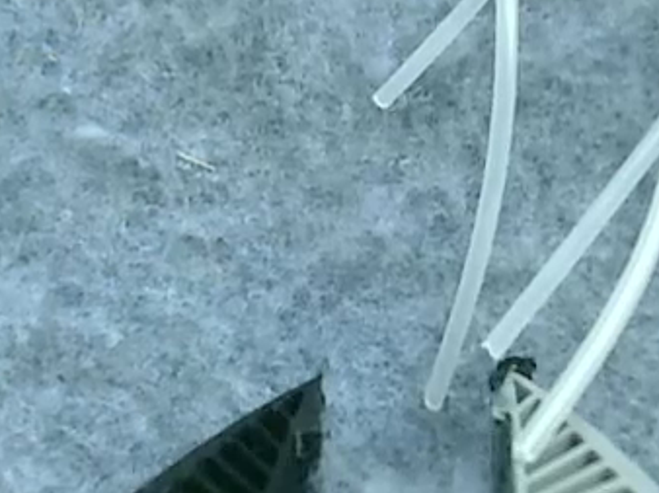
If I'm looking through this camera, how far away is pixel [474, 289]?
5 inches
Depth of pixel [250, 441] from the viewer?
5 inches
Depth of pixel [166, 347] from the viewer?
5 inches
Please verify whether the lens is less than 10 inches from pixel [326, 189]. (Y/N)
Y
